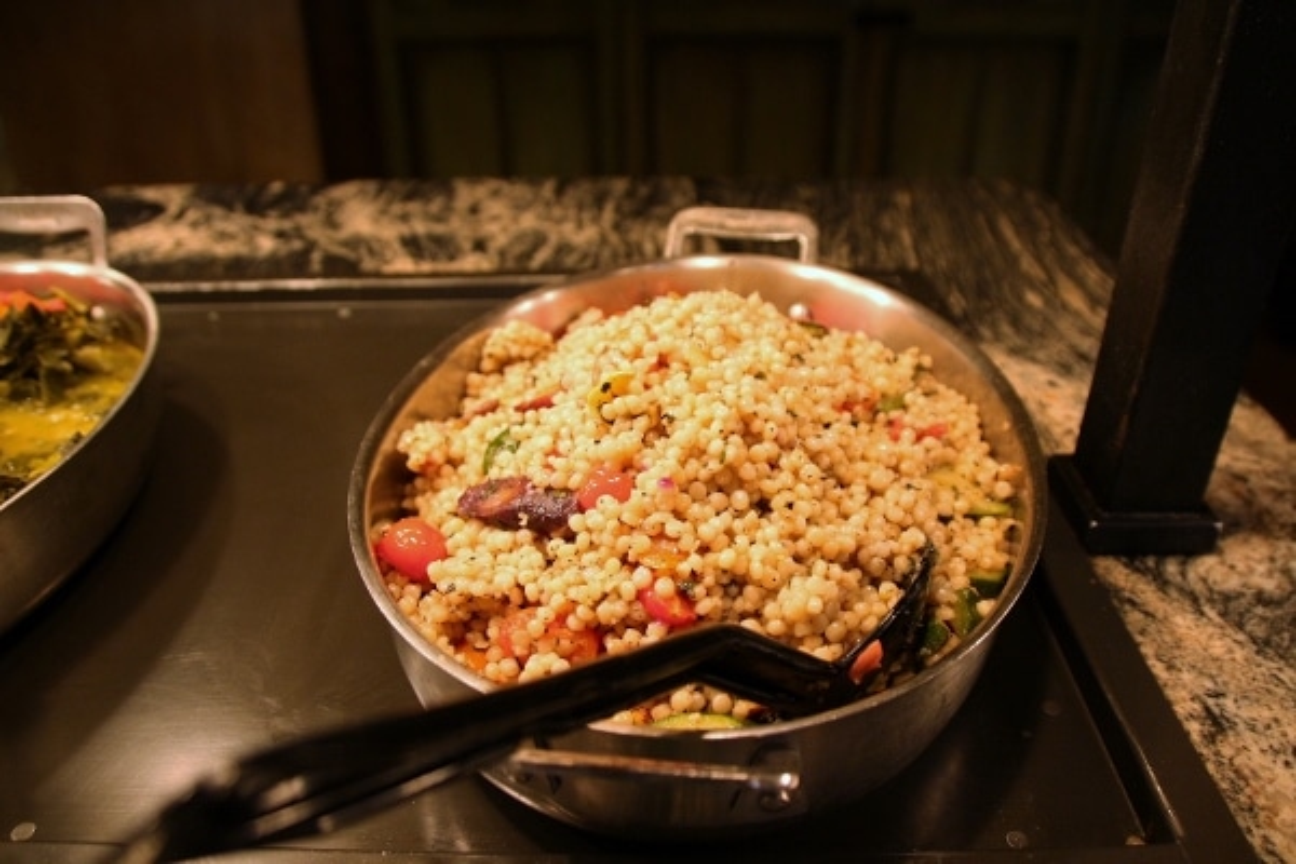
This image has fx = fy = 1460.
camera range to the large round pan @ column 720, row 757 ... 0.526 m
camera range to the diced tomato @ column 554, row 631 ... 0.598 m
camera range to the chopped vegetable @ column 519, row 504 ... 0.639 m
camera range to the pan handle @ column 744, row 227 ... 0.829 m
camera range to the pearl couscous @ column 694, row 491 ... 0.618 m
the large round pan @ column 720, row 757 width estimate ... 0.251 m
